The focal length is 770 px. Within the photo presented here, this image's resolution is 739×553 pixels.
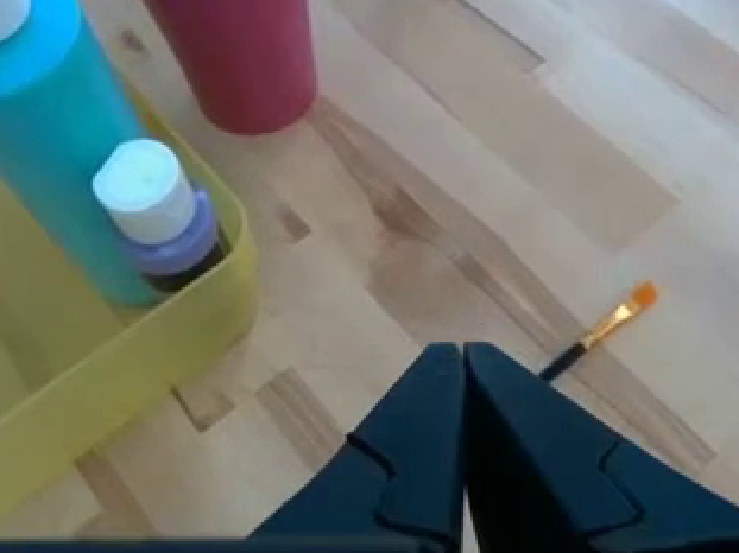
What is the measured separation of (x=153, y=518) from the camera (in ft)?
0.956

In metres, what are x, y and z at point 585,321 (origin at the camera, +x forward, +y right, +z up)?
(0.311, 0.088, -0.018)

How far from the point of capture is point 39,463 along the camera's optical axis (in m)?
0.284

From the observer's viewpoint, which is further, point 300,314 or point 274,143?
point 274,143

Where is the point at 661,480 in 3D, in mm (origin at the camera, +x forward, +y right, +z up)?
(68, 26, -18)

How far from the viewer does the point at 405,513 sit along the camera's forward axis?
0.206 ft

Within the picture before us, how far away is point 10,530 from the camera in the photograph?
0.295 metres

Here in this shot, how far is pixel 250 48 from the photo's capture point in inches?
12.49

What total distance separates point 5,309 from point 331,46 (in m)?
0.195

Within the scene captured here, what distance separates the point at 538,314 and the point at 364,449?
0.249 metres

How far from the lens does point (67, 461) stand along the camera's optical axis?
298 mm

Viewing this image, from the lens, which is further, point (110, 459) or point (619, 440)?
point (110, 459)

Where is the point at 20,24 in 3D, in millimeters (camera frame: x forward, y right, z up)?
(210, -94, 68)

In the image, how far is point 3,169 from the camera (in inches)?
9.46

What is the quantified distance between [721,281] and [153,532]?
0.243m

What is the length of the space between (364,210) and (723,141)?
16.6 centimetres

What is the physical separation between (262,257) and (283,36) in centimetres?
9.4

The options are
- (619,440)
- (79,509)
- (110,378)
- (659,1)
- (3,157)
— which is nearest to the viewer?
(619,440)

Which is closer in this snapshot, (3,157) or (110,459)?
(3,157)

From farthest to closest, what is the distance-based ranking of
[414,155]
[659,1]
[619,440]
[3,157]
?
[659,1]
[414,155]
[3,157]
[619,440]

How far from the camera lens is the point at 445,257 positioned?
33.0 centimetres

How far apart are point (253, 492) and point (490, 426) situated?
0.221 metres

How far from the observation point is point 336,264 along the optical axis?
33.2 cm
